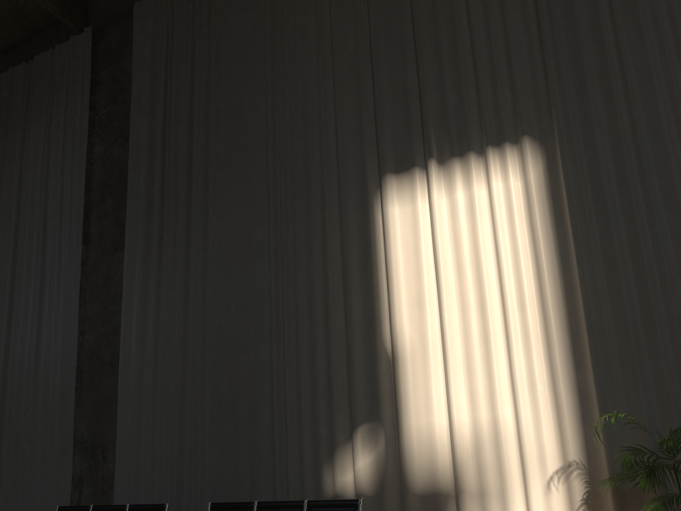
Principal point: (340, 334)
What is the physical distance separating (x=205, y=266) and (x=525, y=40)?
4724 millimetres

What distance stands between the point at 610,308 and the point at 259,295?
4.05 metres

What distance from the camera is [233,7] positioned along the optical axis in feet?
28.0

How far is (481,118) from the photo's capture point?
647 cm

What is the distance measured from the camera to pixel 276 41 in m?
8.00

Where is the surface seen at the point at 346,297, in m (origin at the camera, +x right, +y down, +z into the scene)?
(0.07, -0.43, 6.78)

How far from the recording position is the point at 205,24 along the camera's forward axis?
28.5ft

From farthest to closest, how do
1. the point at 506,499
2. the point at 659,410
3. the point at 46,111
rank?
1. the point at 46,111
2. the point at 506,499
3. the point at 659,410

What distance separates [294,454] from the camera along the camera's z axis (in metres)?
6.79

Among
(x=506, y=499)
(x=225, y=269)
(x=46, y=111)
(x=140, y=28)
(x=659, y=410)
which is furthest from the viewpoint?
(x=46, y=111)

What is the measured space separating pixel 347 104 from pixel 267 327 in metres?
2.96

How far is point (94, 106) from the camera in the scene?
9.86 meters

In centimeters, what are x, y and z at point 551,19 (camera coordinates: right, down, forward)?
(227, -339, 629)

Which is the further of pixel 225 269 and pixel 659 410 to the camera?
pixel 225 269

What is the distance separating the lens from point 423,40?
272 inches

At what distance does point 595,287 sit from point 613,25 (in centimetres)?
275

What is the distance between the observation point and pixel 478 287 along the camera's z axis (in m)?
6.15

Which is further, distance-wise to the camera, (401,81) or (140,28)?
(140,28)

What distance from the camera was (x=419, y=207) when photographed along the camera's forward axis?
21.7 feet

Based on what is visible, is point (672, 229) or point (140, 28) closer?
point (672, 229)

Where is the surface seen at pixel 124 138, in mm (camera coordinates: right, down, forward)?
(-3468, -3147, 9363)

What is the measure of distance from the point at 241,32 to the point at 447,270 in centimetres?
490

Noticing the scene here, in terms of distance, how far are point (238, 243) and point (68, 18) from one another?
19.1 feet
